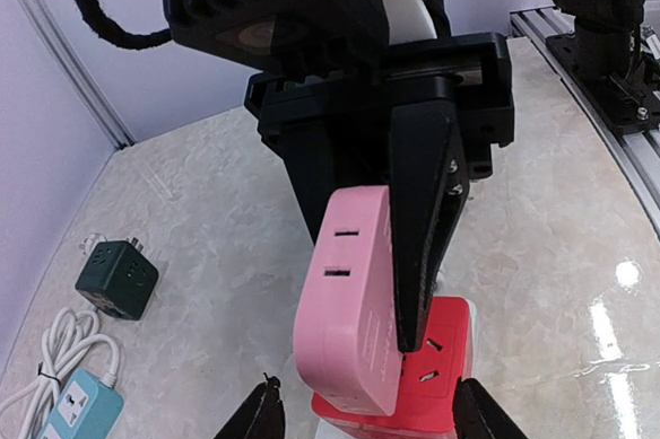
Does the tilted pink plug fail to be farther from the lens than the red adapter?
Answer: Yes.
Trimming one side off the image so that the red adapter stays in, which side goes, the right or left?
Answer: Left.
